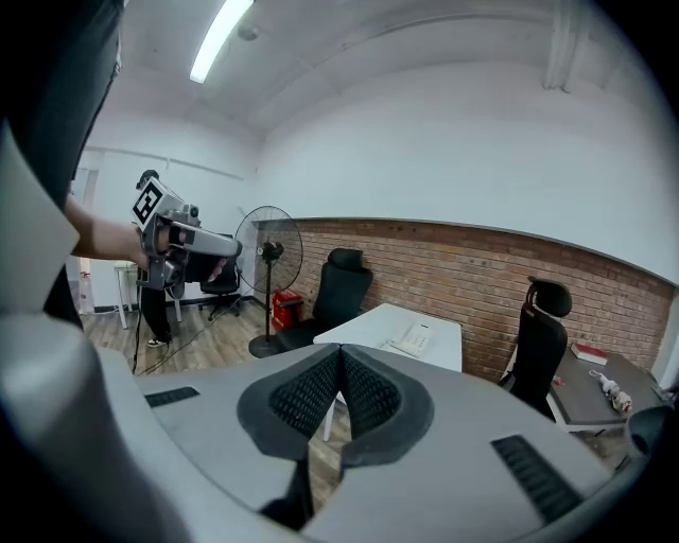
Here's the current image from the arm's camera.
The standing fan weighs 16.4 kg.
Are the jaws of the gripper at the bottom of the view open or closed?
Closed

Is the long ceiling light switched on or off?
Switched on

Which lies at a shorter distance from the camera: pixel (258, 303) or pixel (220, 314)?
Pixel (220, 314)

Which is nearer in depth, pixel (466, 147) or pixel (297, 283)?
Pixel (466, 147)

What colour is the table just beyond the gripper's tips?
The table is white.

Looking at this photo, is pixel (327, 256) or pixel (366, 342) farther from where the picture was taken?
Pixel (327, 256)

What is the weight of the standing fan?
16.4 kg

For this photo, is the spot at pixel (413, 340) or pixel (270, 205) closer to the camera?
The spot at pixel (413, 340)

